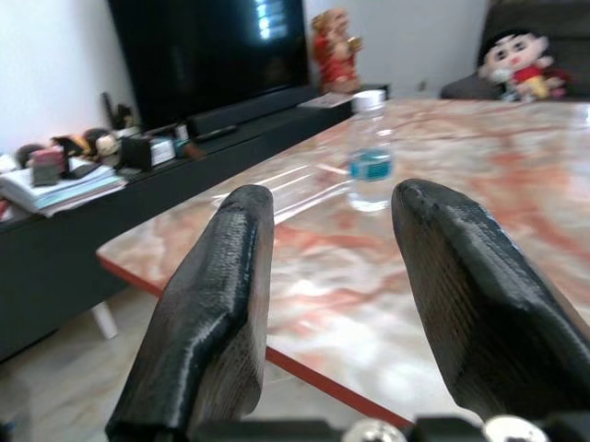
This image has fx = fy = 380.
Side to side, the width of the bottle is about 1.9 inches.
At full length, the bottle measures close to 5.5 inches.
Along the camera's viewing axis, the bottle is 16.7 inches out.
